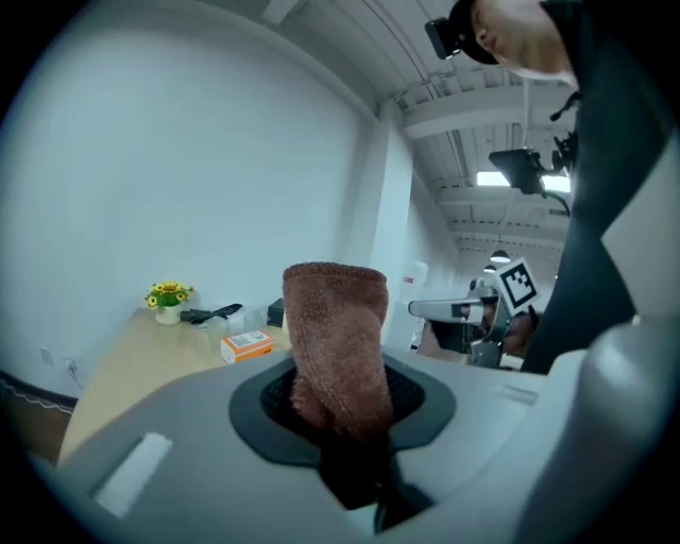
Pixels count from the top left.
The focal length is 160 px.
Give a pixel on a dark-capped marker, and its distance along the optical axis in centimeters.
No dark-capped marker in this image.

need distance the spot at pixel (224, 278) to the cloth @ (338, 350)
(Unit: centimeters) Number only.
89.1

